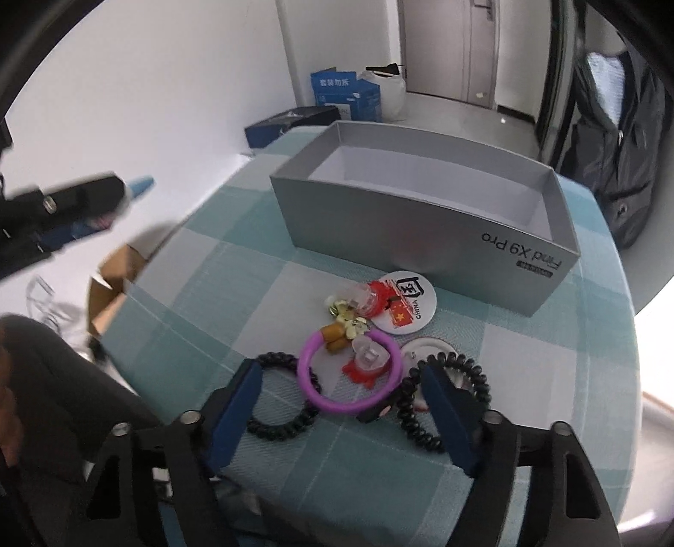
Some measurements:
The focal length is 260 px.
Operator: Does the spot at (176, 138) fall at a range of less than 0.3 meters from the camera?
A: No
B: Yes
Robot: A
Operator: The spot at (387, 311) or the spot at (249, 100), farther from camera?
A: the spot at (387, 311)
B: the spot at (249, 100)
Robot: B
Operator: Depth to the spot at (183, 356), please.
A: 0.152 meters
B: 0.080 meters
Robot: A
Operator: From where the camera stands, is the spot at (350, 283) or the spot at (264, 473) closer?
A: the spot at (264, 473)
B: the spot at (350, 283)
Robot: A
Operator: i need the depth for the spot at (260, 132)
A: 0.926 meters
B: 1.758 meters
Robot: A
